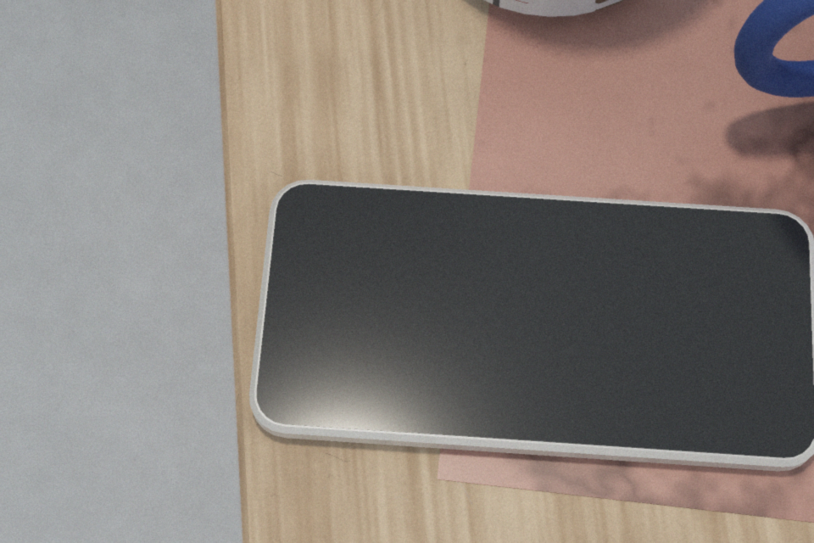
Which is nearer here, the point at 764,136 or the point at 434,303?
the point at 434,303

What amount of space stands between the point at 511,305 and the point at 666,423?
51 mm

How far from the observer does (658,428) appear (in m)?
0.374

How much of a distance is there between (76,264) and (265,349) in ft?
2.646

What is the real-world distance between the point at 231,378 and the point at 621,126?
746 millimetres

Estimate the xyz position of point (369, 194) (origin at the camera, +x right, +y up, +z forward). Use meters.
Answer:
(-0.010, 0.021, 0.397)

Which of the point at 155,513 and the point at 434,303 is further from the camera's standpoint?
the point at 155,513

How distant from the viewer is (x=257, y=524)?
0.374m

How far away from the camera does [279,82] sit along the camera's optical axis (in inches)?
16.49

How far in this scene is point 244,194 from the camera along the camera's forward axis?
406 mm

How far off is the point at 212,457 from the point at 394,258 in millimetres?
738

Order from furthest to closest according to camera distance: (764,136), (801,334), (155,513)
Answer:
1. (155,513)
2. (764,136)
3. (801,334)

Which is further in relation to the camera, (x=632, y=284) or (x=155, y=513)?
(x=155, y=513)

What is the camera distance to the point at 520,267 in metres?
0.389

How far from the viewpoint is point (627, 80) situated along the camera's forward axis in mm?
419

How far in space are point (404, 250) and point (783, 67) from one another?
0.371 ft

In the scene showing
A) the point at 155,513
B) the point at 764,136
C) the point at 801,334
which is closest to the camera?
the point at 801,334

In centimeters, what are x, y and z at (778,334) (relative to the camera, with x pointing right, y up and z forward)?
(9.9, -1.7, 38.3)

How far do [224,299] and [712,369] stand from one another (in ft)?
2.616

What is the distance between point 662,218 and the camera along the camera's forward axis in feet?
1.294

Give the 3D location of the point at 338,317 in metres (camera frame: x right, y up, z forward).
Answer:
(-0.018, -0.012, 0.384)

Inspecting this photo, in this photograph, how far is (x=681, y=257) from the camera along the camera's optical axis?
0.390 m

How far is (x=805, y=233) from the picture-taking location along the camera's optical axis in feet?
1.289
